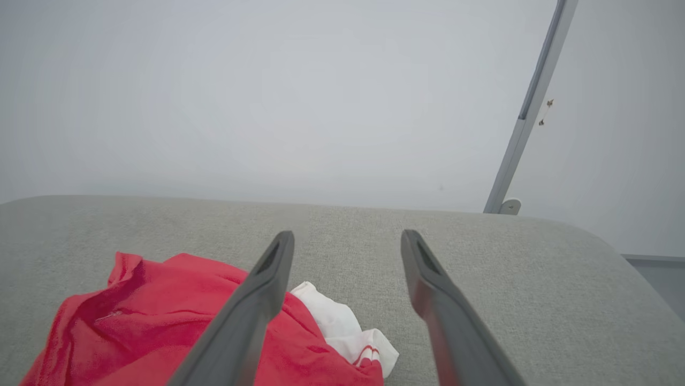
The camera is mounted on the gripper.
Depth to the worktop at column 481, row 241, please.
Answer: approximately 35.4 centimetres
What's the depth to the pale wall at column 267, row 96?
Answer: approximately 48.1 centimetres
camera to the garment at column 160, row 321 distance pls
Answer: approximately 18.9 centimetres
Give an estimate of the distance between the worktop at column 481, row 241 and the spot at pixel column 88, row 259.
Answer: approximately 51.4 centimetres
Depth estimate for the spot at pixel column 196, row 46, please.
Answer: approximately 44.2 centimetres
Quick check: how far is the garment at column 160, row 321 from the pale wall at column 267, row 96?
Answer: approximately 39.5 centimetres
